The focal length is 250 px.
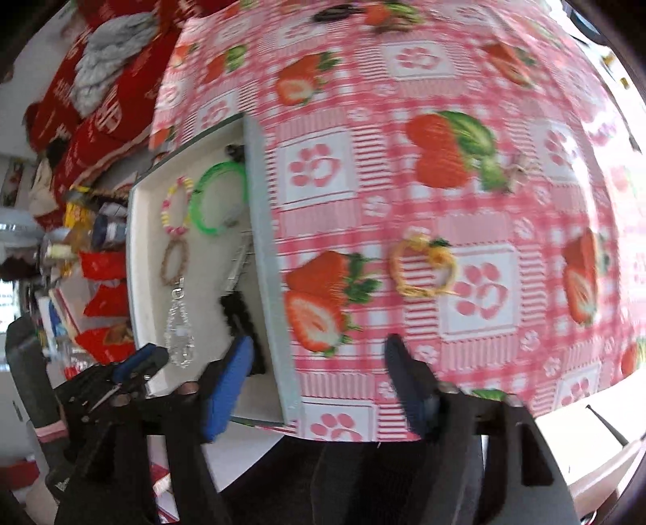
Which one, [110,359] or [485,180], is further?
[110,359]

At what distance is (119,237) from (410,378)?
738 mm

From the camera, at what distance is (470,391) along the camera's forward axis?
0.529 feet

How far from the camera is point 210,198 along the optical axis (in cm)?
23.9

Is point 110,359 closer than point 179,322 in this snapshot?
No

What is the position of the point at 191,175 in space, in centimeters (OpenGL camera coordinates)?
(-14.7, 11.8, -25.0)

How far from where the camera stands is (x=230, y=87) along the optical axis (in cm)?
24.7

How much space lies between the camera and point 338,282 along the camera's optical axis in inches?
7.88

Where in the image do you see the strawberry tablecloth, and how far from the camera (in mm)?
(444,81), 163 mm

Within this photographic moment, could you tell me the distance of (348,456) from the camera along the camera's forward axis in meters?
0.28

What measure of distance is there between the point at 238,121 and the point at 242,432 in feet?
3.54

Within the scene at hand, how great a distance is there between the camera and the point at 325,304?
0.20m

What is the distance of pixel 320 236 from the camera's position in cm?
20.5

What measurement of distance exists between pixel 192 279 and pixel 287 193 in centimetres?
13.7

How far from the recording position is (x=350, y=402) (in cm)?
19.6

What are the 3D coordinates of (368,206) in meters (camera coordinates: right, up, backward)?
(0.042, 0.056, -0.191)

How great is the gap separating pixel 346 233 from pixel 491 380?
0.18m

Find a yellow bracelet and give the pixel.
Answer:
(424, 267)

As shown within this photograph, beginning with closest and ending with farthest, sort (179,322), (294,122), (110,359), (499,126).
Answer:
(499,126)
(294,122)
(179,322)
(110,359)
